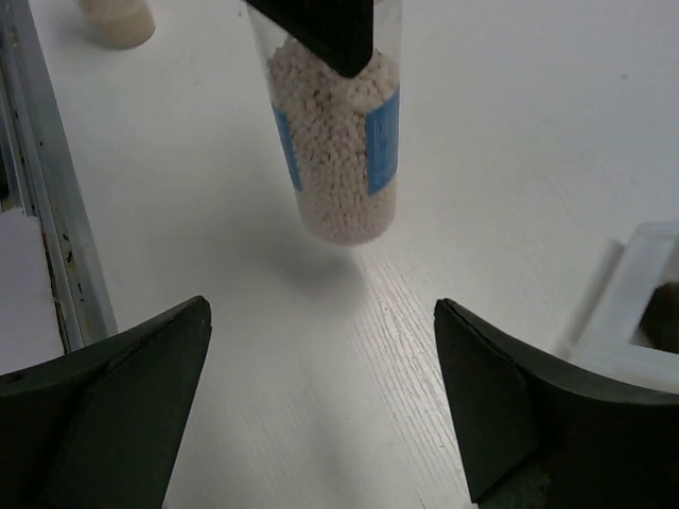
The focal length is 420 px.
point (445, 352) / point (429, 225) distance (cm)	22.8
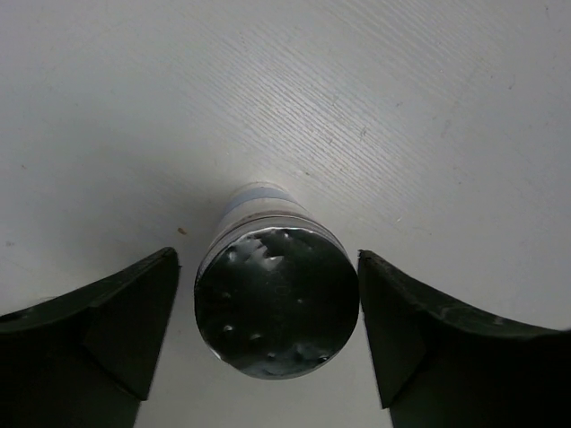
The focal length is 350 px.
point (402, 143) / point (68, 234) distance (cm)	25.4
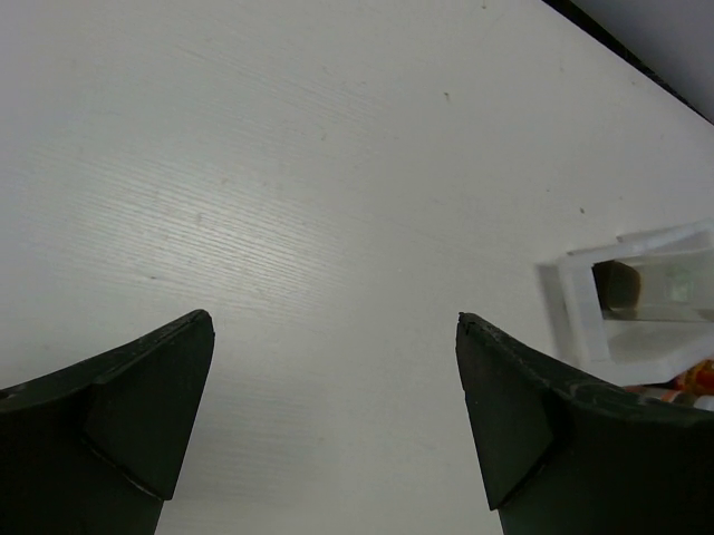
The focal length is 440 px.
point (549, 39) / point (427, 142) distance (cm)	22.2
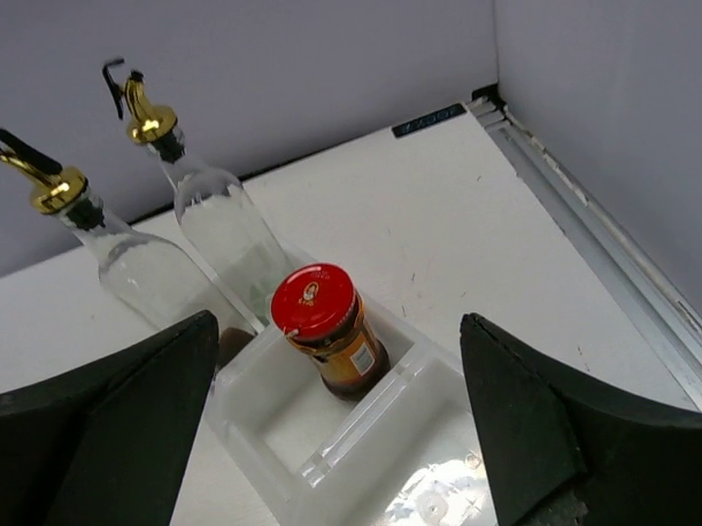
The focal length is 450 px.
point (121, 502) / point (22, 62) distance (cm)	65.8
